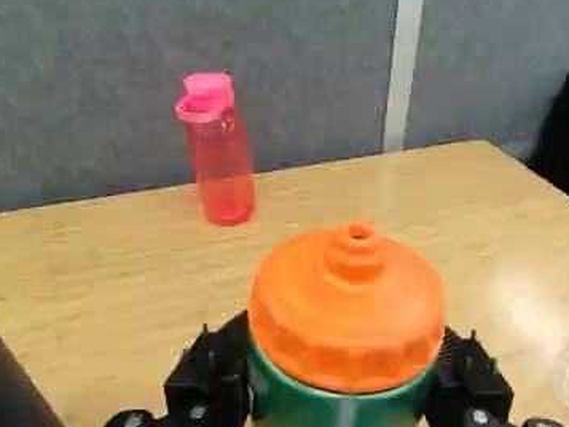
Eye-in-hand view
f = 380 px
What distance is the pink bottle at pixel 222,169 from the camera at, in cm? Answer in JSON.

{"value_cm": 44.4}

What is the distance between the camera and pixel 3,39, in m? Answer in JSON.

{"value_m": 0.480}

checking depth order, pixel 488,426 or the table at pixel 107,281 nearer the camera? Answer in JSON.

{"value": "pixel 488,426"}

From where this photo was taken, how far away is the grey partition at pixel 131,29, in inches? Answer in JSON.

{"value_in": 19.7}

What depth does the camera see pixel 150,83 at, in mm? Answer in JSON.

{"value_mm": 535}

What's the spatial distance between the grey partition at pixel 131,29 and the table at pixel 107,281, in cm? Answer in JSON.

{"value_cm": 29.7}

